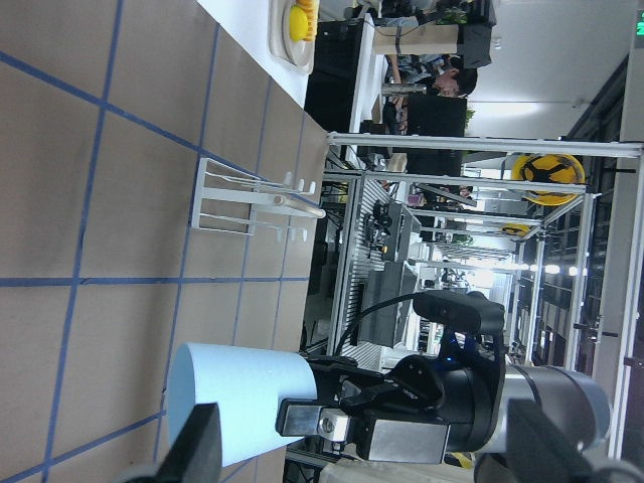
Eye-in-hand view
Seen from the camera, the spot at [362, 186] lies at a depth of 2.211 m.
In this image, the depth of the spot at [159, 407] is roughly 0.826 m.
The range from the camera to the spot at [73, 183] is 0.594 m.
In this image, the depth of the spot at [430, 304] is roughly 0.396 m.
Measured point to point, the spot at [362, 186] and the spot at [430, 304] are 1.845 m apart.
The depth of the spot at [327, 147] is 1.552 m.
